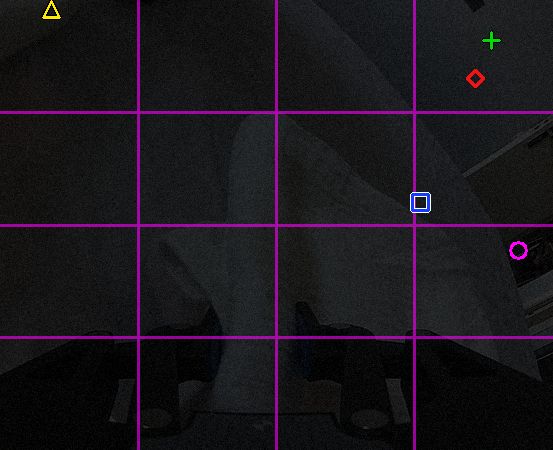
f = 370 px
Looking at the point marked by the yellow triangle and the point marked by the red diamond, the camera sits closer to the point marked by the yellow triangle.
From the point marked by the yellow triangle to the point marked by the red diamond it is 2.00 m.
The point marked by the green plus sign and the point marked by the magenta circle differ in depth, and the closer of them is the point marked by the green plus sign.
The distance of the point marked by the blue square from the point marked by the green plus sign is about 1.52 m.
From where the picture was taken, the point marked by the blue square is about 0.61 m away.
